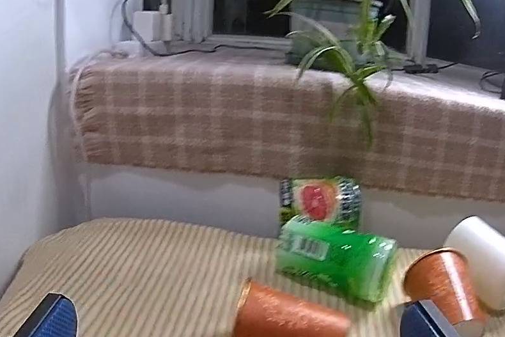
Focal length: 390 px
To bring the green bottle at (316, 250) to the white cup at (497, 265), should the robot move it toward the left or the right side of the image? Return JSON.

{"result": "right"}

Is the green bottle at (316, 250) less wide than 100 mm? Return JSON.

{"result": true}

